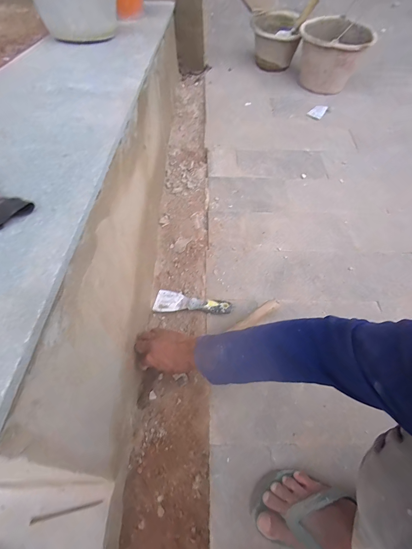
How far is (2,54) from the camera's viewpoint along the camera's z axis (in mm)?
762

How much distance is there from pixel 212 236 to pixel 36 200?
527mm

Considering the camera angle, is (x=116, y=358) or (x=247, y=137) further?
(x=247, y=137)

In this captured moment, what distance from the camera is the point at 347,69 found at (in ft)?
3.636

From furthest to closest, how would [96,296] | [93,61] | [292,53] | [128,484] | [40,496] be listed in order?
[292,53], [93,61], [128,484], [40,496], [96,296]

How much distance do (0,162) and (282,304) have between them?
58.9cm

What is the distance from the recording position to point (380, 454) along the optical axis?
199mm

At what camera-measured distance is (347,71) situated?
1.117 metres

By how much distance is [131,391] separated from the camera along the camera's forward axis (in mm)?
527

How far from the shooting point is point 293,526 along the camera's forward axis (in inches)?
16.99

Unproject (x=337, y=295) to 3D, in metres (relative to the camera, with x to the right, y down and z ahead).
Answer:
(0.332, 0.054, 0.704)

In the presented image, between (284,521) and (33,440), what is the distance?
41.8 cm

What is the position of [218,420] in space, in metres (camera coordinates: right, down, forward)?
(0.025, 0.284, 0.542)

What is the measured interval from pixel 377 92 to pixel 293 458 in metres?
1.564

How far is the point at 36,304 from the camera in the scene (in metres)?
0.224

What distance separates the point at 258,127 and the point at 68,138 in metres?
0.829

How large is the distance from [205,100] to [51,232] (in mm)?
1131

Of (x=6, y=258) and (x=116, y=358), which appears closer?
(x=6, y=258)

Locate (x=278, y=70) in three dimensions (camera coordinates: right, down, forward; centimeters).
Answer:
(33.0, -93.6, 128.1)

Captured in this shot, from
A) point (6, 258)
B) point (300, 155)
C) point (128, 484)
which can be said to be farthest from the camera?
point (300, 155)

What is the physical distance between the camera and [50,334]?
25.7 cm

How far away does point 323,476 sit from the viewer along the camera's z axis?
489 mm
